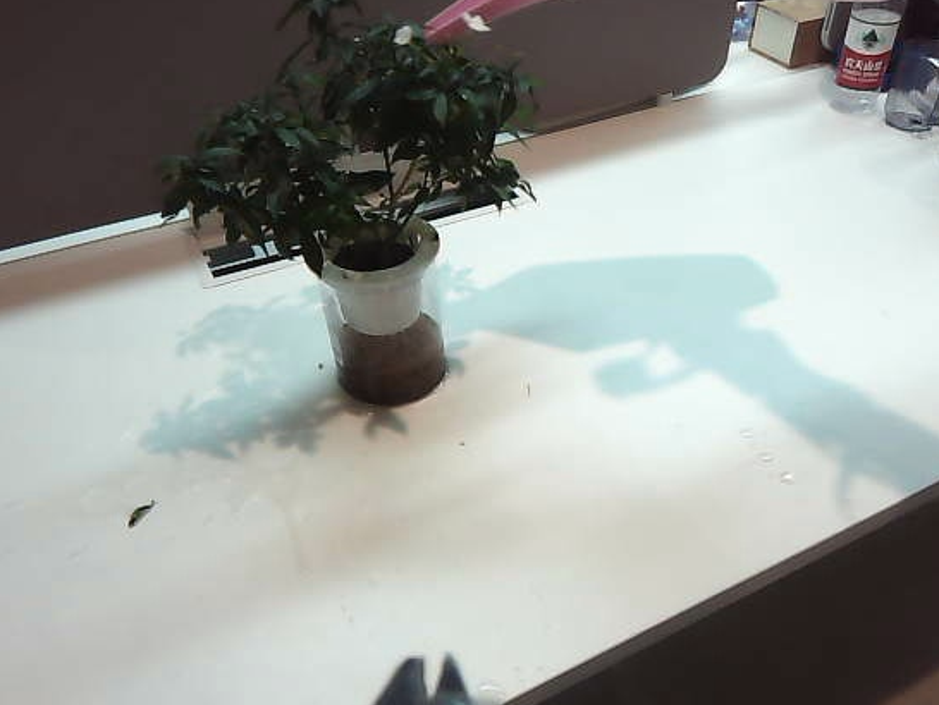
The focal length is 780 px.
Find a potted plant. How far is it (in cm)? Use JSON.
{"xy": [375, 121], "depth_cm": 51.0}
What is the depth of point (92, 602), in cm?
55.4
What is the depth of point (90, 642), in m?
0.531
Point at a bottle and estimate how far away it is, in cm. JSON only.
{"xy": [876, 21], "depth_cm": 106.1}
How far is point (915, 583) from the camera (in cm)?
132.2
